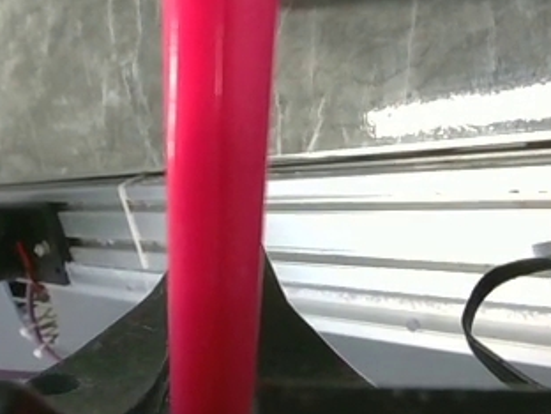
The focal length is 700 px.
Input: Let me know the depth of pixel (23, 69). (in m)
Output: 0.52
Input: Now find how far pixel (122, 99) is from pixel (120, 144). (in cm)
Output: 3
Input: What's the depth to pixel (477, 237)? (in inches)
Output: 12
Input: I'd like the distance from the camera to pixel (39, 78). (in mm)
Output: 504
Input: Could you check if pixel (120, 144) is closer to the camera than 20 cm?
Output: no
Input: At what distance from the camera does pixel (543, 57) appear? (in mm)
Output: 253
